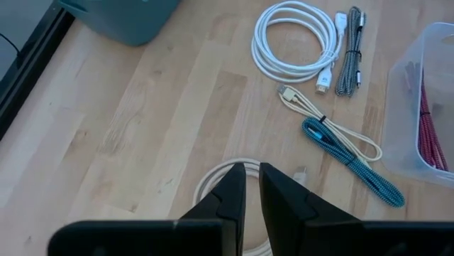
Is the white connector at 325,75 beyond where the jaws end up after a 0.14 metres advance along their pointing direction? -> yes
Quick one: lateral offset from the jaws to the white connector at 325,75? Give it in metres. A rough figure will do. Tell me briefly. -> Best guess: 0.14 metres to the right.
